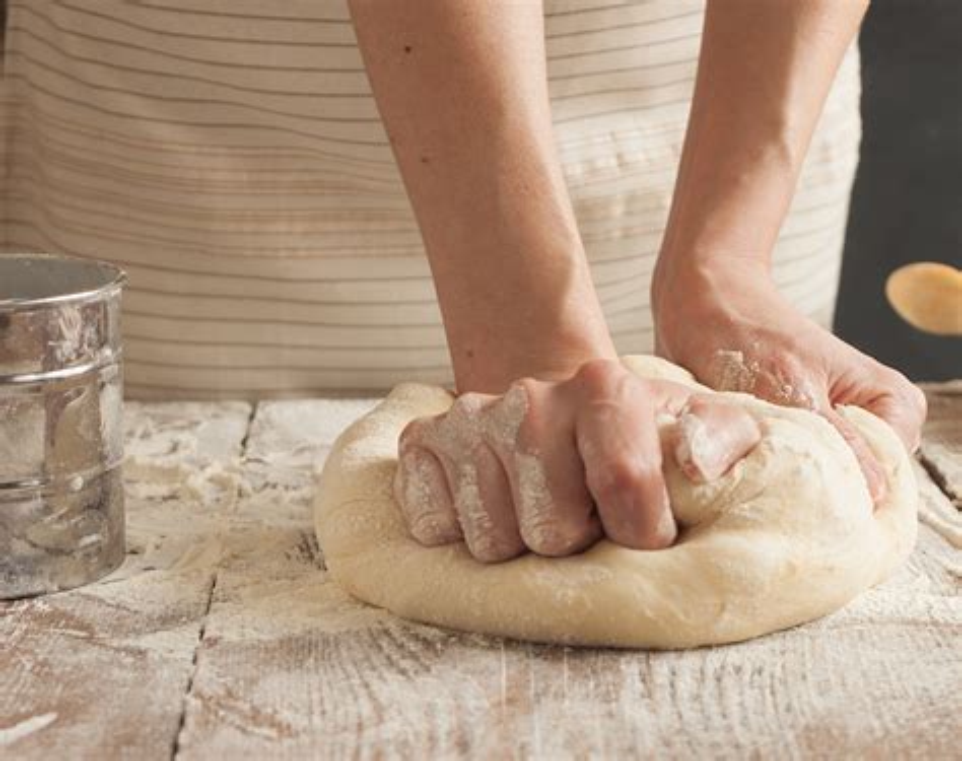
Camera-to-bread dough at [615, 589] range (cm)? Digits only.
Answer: 112.6
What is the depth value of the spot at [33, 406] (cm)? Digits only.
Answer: 118.1
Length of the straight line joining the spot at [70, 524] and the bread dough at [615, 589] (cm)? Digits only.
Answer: 26.5
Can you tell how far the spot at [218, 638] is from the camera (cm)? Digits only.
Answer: 116.2
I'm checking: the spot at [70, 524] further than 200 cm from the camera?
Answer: No.
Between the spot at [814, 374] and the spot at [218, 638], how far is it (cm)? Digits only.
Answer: 33.7
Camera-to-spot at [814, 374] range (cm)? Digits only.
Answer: 130.4
